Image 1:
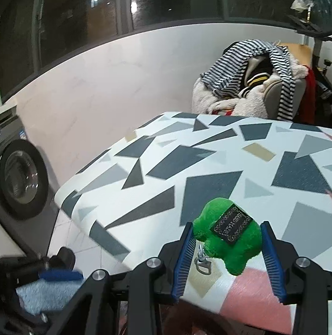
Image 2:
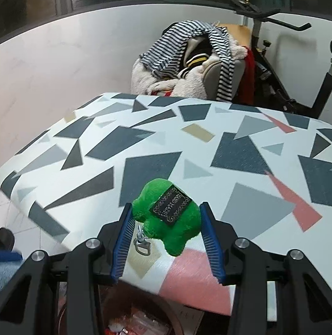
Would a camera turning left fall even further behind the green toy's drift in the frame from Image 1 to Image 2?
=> no
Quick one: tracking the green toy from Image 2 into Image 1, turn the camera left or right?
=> right
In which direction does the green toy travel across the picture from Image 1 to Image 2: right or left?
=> left
